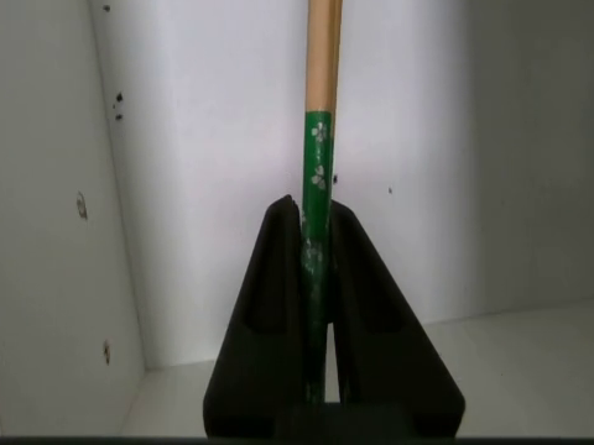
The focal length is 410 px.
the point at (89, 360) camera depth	149 mm
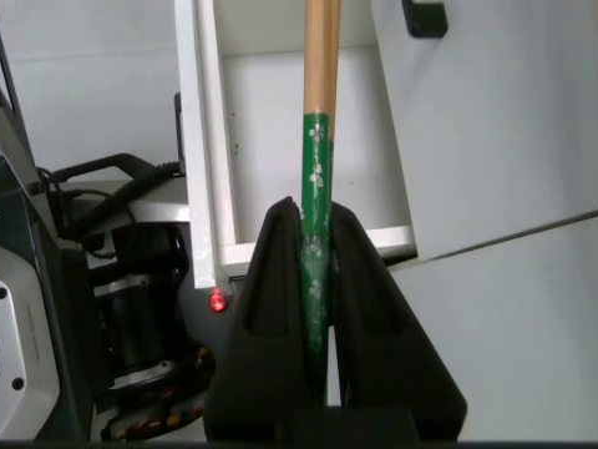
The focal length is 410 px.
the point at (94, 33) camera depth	948 mm
